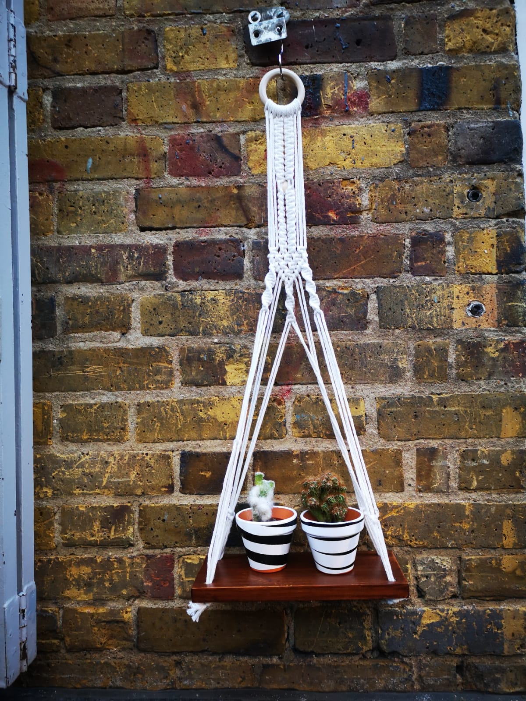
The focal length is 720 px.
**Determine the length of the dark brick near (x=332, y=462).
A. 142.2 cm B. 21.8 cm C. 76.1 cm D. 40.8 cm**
B.

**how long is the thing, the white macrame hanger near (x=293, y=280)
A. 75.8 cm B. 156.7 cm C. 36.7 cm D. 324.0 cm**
A.

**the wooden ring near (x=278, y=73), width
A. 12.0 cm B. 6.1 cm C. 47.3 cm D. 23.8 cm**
B.

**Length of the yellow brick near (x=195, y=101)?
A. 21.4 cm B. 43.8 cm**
A.

